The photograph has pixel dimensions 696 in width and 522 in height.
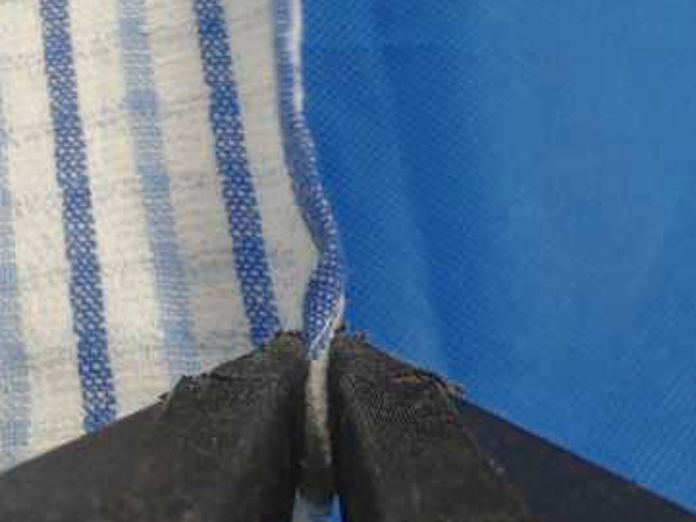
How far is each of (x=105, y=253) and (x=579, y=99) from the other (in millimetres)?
93

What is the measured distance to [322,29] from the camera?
0.759 ft

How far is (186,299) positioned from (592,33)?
9.6 cm

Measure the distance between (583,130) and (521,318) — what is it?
0.039m

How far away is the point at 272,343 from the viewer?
0.149 meters

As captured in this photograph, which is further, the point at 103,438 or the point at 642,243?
the point at 642,243

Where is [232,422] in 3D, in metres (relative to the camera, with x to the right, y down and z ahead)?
(-0.011, 0.016, 0.117)

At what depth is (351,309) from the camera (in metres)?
0.215

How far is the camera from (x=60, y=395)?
0.195m

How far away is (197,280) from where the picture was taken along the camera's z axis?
0.203 metres

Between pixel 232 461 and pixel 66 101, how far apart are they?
0.124m

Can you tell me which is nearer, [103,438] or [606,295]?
[103,438]

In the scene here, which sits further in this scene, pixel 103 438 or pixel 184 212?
pixel 184 212

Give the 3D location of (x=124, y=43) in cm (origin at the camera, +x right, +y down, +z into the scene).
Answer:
(-3.9, -3.8, 21.7)

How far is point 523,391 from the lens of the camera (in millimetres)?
213

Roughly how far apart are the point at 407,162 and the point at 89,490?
137 mm

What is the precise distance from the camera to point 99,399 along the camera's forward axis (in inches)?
7.67

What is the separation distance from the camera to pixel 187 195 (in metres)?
0.207

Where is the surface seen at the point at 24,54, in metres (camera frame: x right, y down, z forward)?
(-0.057, -0.036, 0.215)

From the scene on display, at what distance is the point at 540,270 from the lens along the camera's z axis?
221 mm

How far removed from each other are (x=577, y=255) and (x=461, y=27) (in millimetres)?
49
